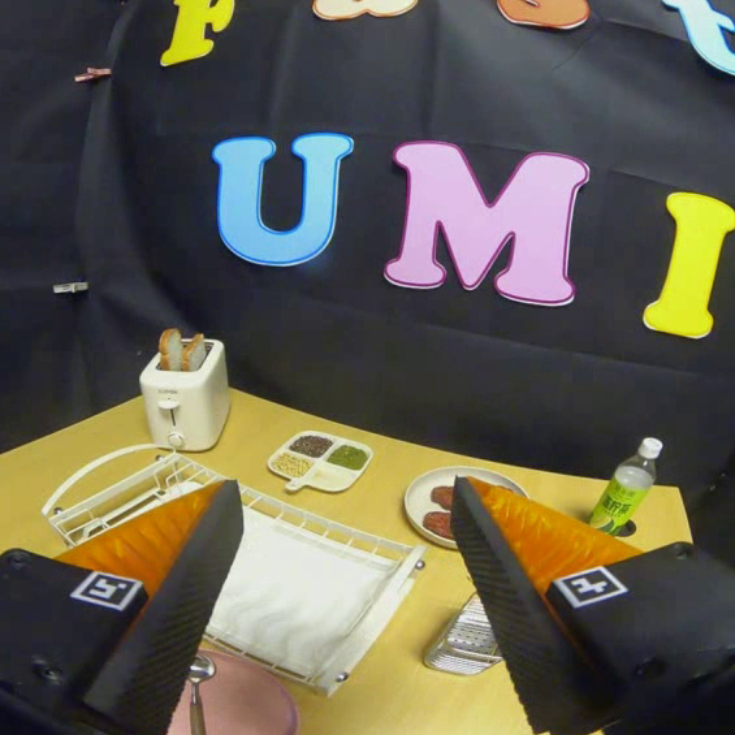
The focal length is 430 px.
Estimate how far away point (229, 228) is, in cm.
89.3
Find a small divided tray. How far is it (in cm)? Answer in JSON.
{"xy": [299, 459], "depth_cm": 66.0}
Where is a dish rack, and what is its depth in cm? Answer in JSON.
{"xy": [375, 548], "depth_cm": 46.6}
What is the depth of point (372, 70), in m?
0.72
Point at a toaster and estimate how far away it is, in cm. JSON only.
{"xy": [184, 394], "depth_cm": 61.2}
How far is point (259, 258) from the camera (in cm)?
88.6
